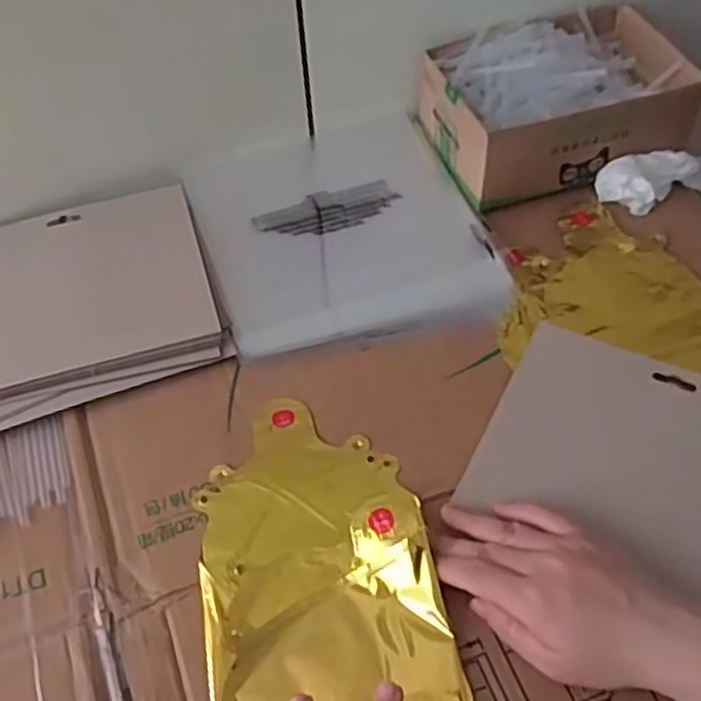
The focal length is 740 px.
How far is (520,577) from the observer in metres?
0.39

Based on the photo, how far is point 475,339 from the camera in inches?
21.05

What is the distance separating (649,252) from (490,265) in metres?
0.12

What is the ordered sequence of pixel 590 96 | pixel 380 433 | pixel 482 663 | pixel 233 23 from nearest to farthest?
pixel 482 663, pixel 380 433, pixel 590 96, pixel 233 23

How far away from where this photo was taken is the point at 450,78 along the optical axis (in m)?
0.60

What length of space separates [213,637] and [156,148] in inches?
18.26

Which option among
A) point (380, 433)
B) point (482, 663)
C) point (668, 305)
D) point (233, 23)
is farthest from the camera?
point (233, 23)

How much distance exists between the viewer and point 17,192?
646mm

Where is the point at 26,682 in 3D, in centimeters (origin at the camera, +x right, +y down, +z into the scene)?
(-18.3, 18.8, 39.8)

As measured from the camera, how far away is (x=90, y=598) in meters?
0.43

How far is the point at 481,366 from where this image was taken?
521 mm

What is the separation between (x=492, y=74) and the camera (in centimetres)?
60.4

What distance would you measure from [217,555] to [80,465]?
121mm

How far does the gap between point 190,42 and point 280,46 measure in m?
0.08

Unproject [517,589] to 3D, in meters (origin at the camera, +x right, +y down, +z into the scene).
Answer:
(0.087, 0.126, 0.383)

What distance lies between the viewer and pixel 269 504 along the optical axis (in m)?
0.46

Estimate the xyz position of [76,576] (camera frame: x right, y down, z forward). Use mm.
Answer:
(-167, 139, 437)

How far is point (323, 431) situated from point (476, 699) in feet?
0.63

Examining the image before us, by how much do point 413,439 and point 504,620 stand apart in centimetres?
13.5

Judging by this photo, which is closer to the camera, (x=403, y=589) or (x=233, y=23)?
(x=403, y=589)

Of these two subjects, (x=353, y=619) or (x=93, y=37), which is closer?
(x=353, y=619)

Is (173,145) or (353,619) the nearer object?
(353,619)

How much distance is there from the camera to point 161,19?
26.51 inches
